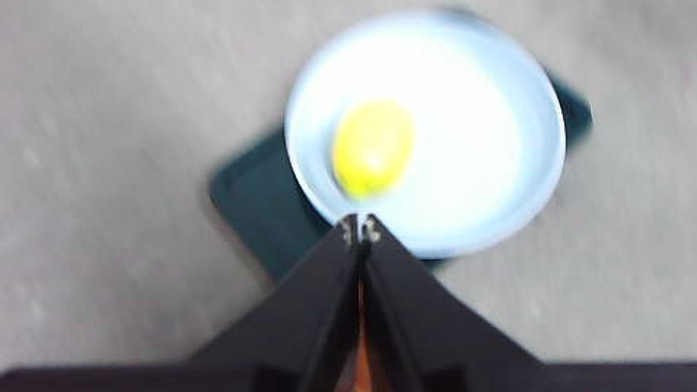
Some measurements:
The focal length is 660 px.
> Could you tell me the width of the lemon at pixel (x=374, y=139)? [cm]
5.6 cm, roughly.
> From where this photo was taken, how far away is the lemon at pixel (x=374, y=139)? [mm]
The lemon at pixel (x=374, y=139) sits about 455 mm away.
